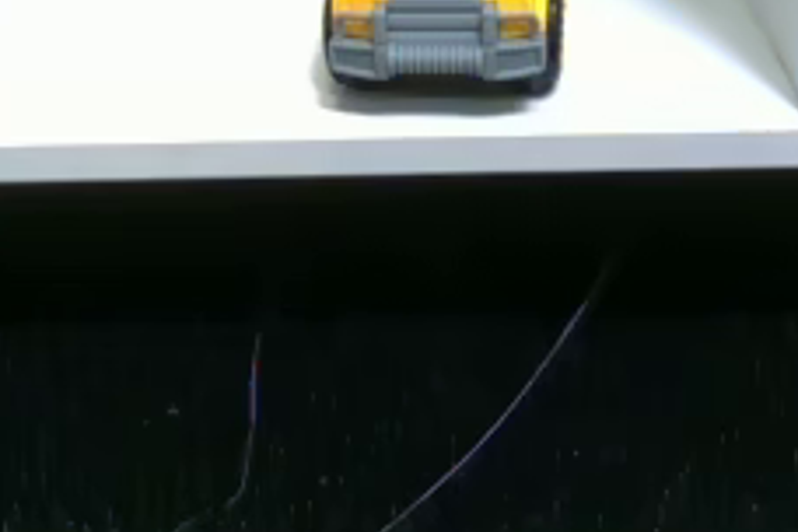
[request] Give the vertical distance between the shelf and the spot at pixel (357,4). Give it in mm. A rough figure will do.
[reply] 31
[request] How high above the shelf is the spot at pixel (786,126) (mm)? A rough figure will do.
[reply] 0
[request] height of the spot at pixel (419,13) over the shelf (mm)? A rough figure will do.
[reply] 30
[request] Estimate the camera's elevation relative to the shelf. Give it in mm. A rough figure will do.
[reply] 145
